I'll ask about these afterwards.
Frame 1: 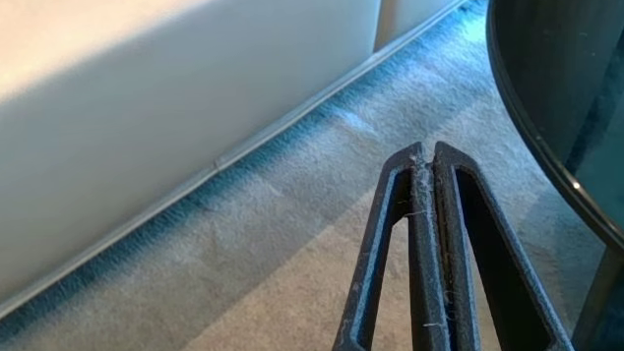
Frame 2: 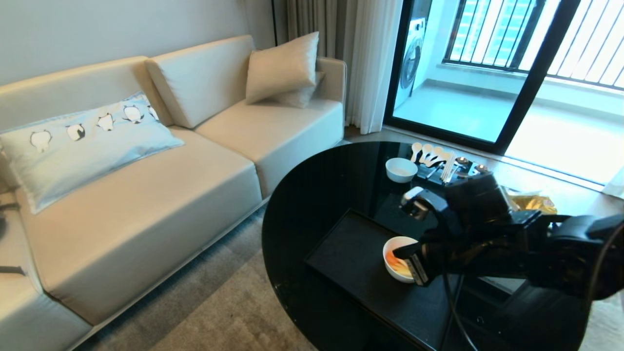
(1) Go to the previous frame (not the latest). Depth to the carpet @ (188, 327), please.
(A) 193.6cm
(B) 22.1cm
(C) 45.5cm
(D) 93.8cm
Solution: (D)
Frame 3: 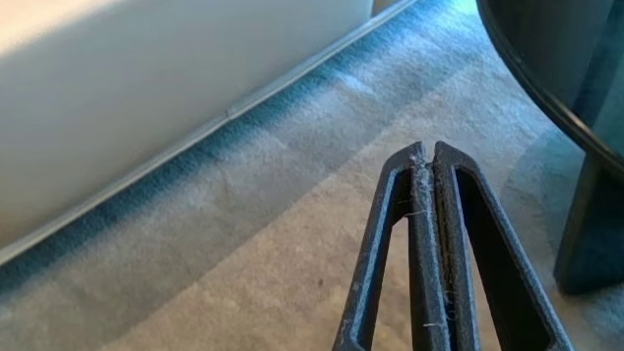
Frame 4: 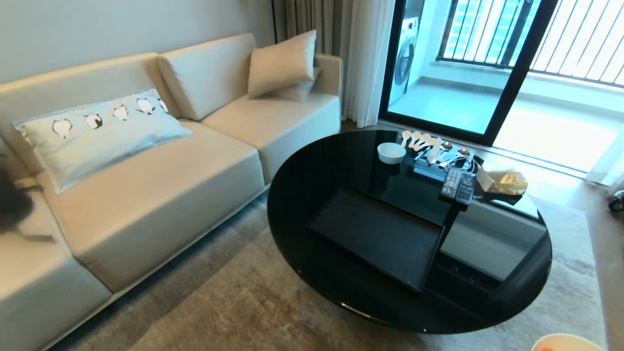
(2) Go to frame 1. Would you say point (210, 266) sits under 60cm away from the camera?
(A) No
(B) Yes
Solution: (A)
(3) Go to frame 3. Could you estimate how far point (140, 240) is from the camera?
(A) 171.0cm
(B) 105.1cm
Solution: (B)
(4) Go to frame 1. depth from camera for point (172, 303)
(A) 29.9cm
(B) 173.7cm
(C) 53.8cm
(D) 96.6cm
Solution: (D)
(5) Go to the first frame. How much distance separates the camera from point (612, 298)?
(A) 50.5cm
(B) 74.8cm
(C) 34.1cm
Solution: (B)
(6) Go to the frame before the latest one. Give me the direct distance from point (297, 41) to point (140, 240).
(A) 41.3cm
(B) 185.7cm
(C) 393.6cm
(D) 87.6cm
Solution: (A)
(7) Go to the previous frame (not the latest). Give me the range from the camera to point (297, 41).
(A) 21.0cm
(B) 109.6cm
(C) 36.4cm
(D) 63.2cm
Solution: (B)
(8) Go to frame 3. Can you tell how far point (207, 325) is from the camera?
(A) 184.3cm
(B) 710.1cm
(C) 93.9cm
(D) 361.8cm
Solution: (C)
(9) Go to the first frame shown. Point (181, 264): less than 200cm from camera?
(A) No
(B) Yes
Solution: (B)
